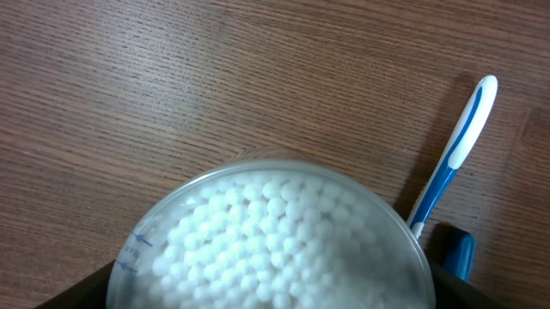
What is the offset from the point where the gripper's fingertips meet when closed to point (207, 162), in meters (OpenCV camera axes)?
(-0.035, -0.030, 0.051)

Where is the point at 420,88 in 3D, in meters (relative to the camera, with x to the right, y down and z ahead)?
(0.075, -0.035, 0.145)

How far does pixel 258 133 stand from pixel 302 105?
0.027 m

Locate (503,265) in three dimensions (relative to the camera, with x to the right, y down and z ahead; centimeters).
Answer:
(12.7, 6.2, 15.4)

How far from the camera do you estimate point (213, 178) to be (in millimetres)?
68

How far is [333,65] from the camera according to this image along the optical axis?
0.143 metres

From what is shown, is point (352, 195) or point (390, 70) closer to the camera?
point (352, 195)

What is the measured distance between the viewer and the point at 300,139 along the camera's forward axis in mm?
146

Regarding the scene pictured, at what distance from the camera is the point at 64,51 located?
14.1 cm

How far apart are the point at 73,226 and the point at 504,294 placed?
0.794ft

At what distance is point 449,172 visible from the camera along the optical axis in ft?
0.451

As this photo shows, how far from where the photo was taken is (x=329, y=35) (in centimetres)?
14.2

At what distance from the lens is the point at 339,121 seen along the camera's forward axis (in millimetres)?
146

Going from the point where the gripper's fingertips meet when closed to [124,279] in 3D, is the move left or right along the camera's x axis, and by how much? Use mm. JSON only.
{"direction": "left", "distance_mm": 37}

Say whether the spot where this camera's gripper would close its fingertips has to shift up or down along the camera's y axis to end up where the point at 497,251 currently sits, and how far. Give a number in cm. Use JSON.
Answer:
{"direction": "down", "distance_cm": 2.0}

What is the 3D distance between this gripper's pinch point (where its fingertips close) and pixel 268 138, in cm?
6.6

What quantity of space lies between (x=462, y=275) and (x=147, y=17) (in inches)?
8.09

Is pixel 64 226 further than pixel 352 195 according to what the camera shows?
Yes

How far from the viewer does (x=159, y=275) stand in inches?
2.68

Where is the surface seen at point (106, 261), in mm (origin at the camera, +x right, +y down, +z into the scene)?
(-93, 58, 151)

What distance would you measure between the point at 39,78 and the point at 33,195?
0.062m

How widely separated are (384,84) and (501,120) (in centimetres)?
6.6

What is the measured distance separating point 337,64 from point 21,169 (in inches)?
6.87

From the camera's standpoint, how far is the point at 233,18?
14.0cm
